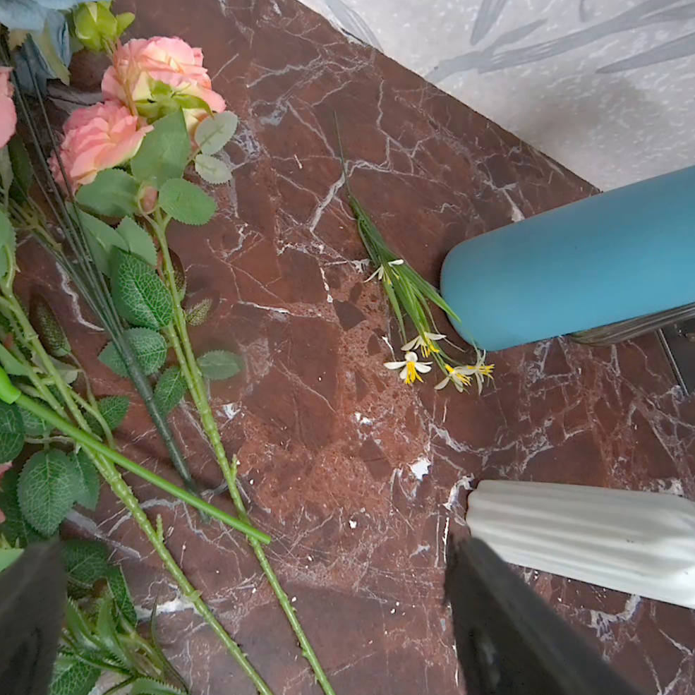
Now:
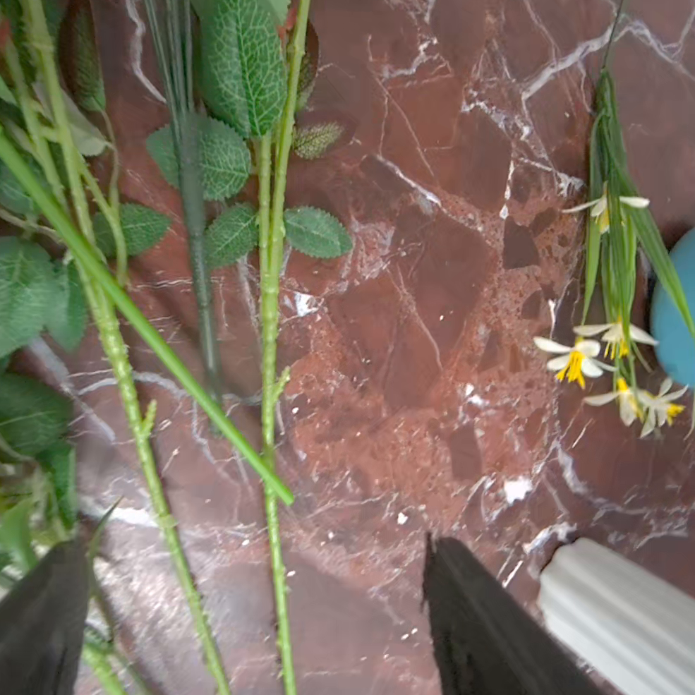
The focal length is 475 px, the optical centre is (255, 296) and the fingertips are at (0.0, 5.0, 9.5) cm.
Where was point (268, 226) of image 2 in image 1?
[189, 373]
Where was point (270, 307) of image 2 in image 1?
[209, 422]
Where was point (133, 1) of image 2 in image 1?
[66, 283]
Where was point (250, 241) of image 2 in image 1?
[182, 387]
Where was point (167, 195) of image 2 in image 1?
[121, 383]
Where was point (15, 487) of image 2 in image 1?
[92, 609]
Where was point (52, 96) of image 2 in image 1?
[43, 360]
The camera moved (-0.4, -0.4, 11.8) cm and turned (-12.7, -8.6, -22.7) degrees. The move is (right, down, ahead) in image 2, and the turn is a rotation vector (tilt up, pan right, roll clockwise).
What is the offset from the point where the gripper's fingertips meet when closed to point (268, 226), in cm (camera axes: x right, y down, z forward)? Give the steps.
Match in image 1: (189, 373)
Lens distortion: small, but non-square pixels can throw off triangulation
Depth ≈ 19.5 cm
Right of the camera ≈ 0.5 cm
Down from the camera ≈ -2.7 cm
From the fingertips = (right, down, depth) − fingertips = (0.5, -2.7, 19.5) − (0.0, 5.0, 9.5) = (0.5, -7.7, 10.0) cm
Is that point where the fingertips would close? no
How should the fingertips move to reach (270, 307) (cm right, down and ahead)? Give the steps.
Match in image 1: (209, 422)
Lens distortion: small, but non-square pixels can throw off triangulation
Depth ≈ 19.9 cm
Right of the camera = (x − centre x) × depth / focal length = (270 − 255) × 19.9 / 475 = 0.6 cm
Down from the camera = (y − centre y) × depth / focal length = (307 − 296) × 19.9 / 475 = 0.5 cm
From the fingertips = (right, down, depth) − fingertips = (0.6, 0.5, 19.9) − (0.0, 5.0, 9.5) = (0.6, -4.5, 10.4) cm
Is that point where the fingertips would close? no
